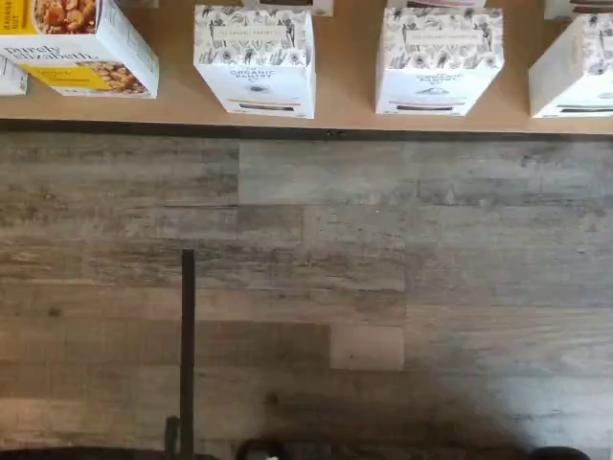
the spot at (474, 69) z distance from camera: 23.6 inches
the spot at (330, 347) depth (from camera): 32.7 inches
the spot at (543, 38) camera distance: 30.7 inches
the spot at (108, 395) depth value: 33.2 inches
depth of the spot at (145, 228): 33.8 inches
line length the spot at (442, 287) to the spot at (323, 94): 12.6 inches
